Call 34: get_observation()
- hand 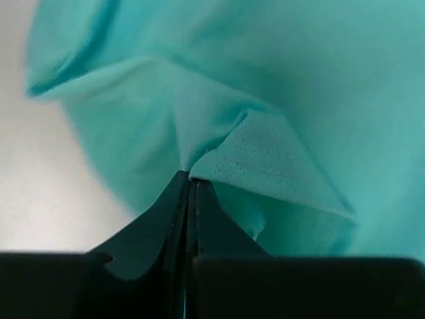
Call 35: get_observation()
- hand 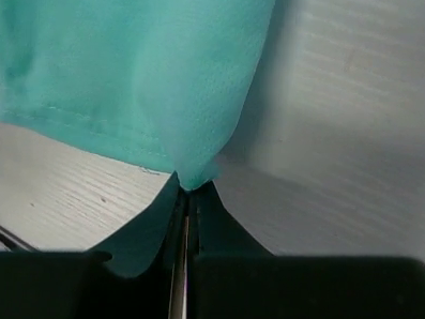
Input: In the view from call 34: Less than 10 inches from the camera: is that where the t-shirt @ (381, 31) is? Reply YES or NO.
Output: YES
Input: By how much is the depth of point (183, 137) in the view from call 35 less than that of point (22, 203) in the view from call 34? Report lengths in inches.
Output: 3.2 inches
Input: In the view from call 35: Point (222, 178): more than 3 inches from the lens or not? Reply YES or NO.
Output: YES
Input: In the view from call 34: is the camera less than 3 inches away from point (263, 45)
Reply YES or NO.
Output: NO
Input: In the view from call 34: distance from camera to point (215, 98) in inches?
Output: 6.0 inches
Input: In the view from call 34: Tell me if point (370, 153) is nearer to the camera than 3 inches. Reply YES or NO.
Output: NO
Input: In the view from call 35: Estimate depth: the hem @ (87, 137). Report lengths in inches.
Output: 6.6 inches
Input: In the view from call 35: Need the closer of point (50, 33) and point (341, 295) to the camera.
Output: Point (341, 295)
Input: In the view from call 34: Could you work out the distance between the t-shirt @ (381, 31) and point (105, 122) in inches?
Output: 4.3 inches
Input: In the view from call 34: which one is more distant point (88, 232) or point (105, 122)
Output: Point (88, 232)
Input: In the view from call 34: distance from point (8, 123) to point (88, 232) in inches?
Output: 2.6 inches
